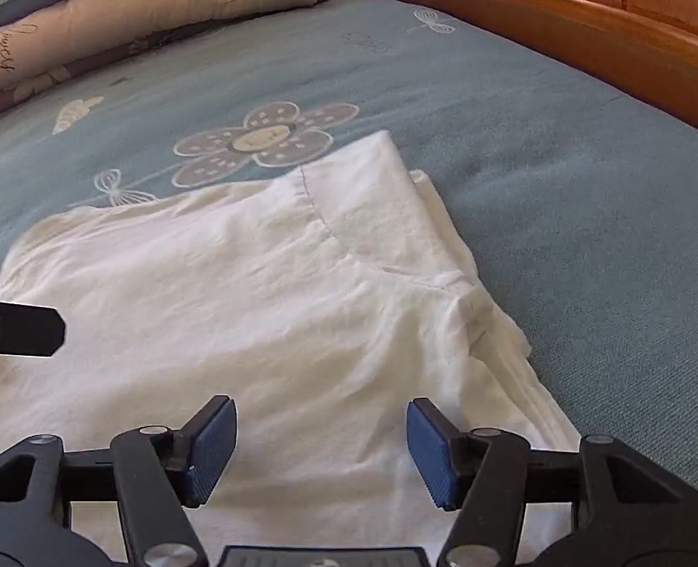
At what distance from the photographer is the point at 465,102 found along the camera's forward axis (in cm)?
38.2

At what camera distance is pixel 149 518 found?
6.4cm

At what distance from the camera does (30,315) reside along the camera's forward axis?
156 mm

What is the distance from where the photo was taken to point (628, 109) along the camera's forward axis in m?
0.347

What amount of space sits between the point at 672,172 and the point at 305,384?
0.856 feet

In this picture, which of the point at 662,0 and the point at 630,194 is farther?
the point at 662,0

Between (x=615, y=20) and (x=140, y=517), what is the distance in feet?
1.539

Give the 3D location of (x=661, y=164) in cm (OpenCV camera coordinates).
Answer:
(20.1, -7.7, 27.9)

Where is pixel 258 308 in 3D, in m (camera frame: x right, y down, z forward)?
(-0.036, 0.010, 0.205)

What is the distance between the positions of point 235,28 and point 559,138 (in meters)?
0.671

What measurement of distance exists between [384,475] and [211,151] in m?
0.329

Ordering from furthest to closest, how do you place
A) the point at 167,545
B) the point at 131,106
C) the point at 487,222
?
the point at 131,106, the point at 487,222, the point at 167,545

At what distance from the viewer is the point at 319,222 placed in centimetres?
23.6

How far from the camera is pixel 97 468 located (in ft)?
0.281

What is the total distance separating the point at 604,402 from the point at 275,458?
118mm

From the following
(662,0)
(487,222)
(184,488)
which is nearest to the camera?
(184,488)

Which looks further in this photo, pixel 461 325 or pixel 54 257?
pixel 54 257

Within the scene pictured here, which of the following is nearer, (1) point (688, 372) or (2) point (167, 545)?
(2) point (167, 545)

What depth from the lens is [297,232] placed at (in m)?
0.238

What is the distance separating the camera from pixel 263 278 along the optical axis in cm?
21.8

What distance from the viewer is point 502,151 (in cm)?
31.6

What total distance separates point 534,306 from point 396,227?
6.8cm

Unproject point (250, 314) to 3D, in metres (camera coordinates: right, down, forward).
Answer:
(-0.039, 0.012, 0.203)
